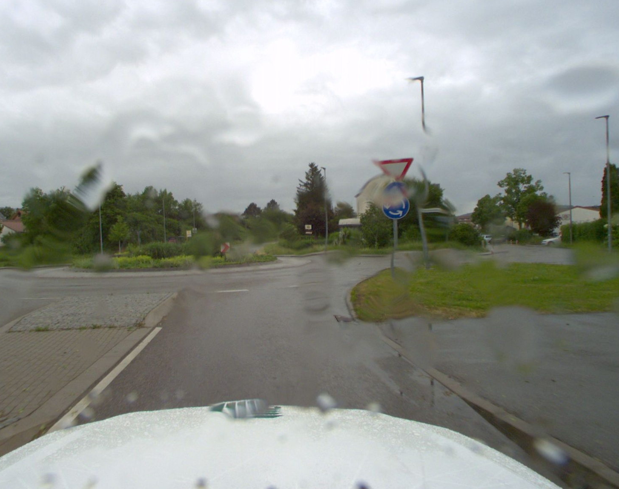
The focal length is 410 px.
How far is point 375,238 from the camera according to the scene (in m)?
43.2

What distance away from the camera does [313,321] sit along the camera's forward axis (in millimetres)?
8316

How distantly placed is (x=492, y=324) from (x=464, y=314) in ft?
2.97

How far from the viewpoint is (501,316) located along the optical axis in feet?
28.7

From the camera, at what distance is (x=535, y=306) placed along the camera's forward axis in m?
9.50

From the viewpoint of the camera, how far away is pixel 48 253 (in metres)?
47.7

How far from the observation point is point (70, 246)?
54202mm

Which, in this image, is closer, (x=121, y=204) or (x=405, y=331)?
(x=405, y=331)

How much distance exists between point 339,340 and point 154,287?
28.9 feet

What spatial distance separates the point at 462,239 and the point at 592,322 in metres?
37.8

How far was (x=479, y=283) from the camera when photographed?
1316 cm

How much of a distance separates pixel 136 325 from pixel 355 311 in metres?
4.66

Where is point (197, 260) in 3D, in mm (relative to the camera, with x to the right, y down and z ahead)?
(-5925, 825, 20929)

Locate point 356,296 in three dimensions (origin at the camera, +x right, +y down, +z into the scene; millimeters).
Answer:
(1118, 1307, 10823)

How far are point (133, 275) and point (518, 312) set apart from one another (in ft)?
48.6

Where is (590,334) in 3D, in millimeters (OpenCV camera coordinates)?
(4154, 1352, 7043)

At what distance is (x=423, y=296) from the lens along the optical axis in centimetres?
1043

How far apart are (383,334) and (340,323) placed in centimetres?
126

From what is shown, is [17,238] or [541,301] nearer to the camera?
[541,301]

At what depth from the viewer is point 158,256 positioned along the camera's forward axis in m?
24.2

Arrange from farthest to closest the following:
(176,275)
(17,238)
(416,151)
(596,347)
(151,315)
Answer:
(17,238), (176,275), (416,151), (151,315), (596,347)

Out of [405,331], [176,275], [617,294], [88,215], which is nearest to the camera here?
[405,331]
